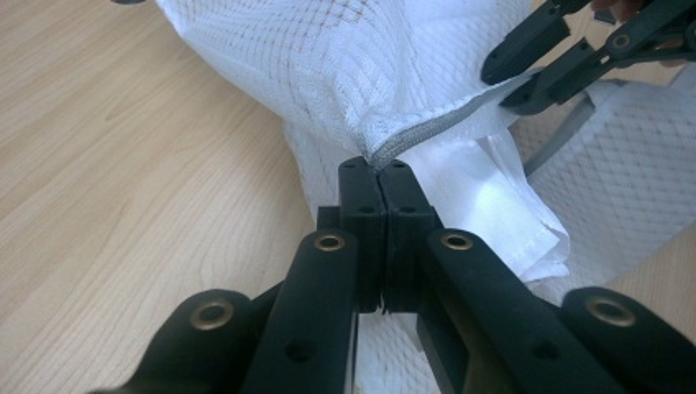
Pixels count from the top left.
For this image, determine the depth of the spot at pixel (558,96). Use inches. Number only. 6.4
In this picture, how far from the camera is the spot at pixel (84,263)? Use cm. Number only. 21.5
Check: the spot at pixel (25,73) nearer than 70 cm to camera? yep
